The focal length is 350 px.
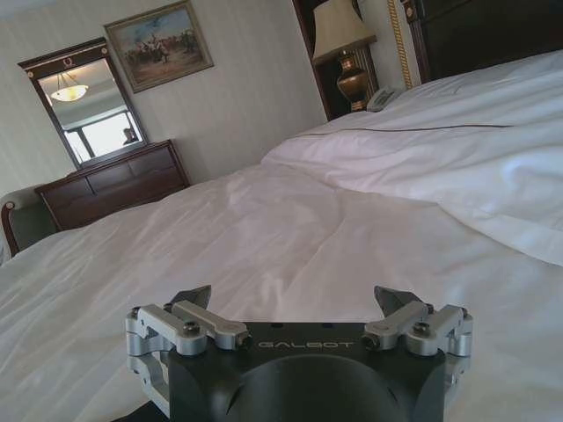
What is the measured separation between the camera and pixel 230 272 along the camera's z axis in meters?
0.537

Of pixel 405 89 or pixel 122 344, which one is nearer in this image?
pixel 122 344

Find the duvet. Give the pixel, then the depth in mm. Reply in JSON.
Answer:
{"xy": [290, 238], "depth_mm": 567}

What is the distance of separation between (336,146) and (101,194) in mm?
2542

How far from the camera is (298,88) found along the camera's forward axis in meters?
3.525

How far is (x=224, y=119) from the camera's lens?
343.1cm

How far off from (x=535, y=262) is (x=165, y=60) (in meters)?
3.481

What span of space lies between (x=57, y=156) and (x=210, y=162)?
4.574ft

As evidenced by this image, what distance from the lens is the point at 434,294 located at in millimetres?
321

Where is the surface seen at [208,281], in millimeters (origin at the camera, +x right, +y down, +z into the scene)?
(-107, 105, 532)

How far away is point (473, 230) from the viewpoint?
411 millimetres

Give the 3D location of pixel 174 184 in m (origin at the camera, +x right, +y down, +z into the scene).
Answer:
(-0.890, -0.257, 2.986)

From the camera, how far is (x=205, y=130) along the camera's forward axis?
11.208ft

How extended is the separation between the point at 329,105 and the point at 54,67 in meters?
2.529

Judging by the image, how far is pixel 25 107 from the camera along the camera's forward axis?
3022mm

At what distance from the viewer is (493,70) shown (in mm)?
1304

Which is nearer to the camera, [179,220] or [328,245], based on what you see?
[328,245]

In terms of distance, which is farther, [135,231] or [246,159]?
[246,159]
